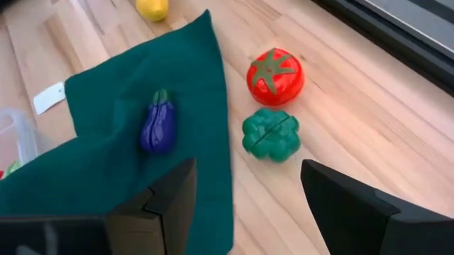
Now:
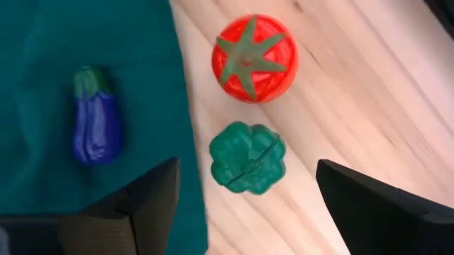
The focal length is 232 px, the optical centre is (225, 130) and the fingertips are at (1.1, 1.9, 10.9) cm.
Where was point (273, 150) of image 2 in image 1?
[289, 120]
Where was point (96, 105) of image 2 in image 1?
[163, 110]
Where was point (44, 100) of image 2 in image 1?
[130, 106]
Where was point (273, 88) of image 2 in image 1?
[288, 88]
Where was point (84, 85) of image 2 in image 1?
[159, 95]
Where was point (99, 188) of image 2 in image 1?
[146, 175]
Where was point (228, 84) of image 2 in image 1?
[257, 85]
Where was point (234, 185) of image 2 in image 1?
[259, 145]
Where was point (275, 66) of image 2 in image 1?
[288, 70]
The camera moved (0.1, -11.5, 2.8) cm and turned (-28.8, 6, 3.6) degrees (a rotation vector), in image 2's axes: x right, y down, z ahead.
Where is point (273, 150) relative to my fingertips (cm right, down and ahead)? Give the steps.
Match in image 1: (289, 120)
Lens distortion: small
Without the rotation = (289, 120) rotated by (28.8, -6, -3.6) degrees = (267, -13)
Disparity in y = -13 − 150 = -163 px
Pixels from centre = -13 − 130 = -143 px
Depth = (focal length × move down − pixels from centre × move ahead) / disparity = (232 × (-11.5) − (-143) × 2.8) / (-163) = (-2668 − (-400.4)) / (-163) = -2267.6 / (-163) = 13.9 cm
Right of the camera = (x − centre x) × depth / focal length = (273 − 225) × 13.9 / 232 = 2.9 cm
Down from the camera = (y − centre y) × depth / focal length = (150 − 130) × 13.9 / 232 = 1.2 cm
From the fingertips = (right, down, depth) − fingertips = (2.9, 1.2, 13.9) − (1.1, 1.9, 10.9) = (1.8, -0.7, 3.0) cm
Would closing now pinch that exact spot? no
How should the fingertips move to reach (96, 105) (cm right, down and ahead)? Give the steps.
Match in image 1: (163, 110)
Lens distortion: small
Without the rotation = (163, 110) rotated by (28.8, -6, -3.6) degrees = (115, -22)
Disparity in y = -22 − 105 = -127 px
Pixels from centre = -22 − 130 = -152 px
Depth = (focal length × move down − pixels from centre × move ahead) / disparity = (232 × (-11.5) − (-152) × 2.8) / (-127) = (-2668 − (-425.6)) / (-127) = -2242.4 / (-127) = 17.7 cm
Right of the camera = (x − centre x) × depth / focal length = (96 − 225) × 17.7 / 232 = -9.8 cm
Down from the camera = (y − centre y) × depth / focal length = (105 − 130) × 17.7 / 232 = -1.9 cm
From the fingertips = (right, down, depth) − fingertips = (-9.8, -1.9, 17.7) − (1.1, 1.9, 10.9) = (-10.9, -3.8, 6.8) cm
Would closing now pinch that exact spot? no
